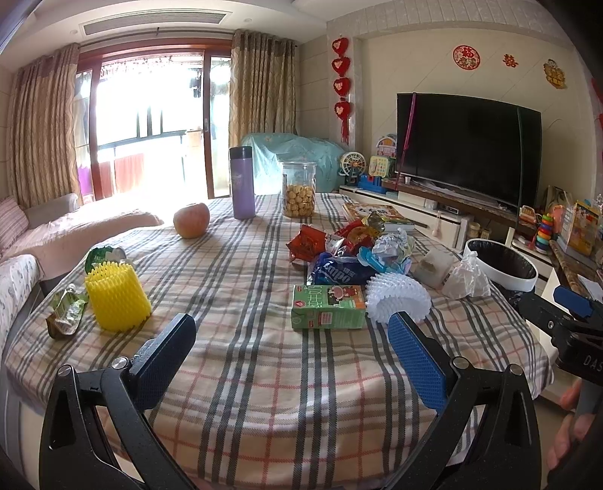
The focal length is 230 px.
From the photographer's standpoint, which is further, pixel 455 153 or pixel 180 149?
pixel 180 149

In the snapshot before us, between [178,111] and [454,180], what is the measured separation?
3910 mm

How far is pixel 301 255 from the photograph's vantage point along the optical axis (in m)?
0.348

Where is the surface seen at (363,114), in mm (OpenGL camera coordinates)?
(745, 1367, -2009)

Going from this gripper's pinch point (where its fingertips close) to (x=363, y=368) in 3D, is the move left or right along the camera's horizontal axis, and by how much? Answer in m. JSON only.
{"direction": "right", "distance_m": 0.072}

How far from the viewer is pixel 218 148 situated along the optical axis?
2.473 m

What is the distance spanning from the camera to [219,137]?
2.437 metres

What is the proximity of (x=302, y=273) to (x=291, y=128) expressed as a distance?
113.02 inches

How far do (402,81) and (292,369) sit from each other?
2.324m

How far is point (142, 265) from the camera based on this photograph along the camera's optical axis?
0.377 m

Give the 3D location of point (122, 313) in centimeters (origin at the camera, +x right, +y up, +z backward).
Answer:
(-20.7, -8.0, -22.5)

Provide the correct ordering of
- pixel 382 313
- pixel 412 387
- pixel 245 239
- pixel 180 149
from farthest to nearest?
1. pixel 180 149
2. pixel 245 239
3. pixel 382 313
4. pixel 412 387

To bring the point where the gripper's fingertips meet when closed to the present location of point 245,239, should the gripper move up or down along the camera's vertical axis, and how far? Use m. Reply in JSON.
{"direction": "up", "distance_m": 0.052}

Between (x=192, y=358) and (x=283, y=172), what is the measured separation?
510 mm

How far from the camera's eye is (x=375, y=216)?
457 millimetres

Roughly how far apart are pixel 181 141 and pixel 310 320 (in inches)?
159.35

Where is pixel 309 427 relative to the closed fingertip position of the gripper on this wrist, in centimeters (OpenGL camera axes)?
(1.6, -11.2, -1.7)

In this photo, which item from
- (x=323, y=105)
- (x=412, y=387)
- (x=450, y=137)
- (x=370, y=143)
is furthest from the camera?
(x=323, y=105)

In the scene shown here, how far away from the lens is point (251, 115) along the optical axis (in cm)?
235.9

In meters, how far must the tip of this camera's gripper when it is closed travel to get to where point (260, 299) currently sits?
0.190

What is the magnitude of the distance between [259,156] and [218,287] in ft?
7.037

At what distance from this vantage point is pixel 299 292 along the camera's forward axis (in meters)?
0.278

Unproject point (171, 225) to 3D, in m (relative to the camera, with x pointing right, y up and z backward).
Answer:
(-0.341, 0.064, -0.603)

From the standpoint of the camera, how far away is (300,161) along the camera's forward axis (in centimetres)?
205.3

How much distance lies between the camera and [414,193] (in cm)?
150.3

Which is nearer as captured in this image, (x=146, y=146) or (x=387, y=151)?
(x=387, y=151)
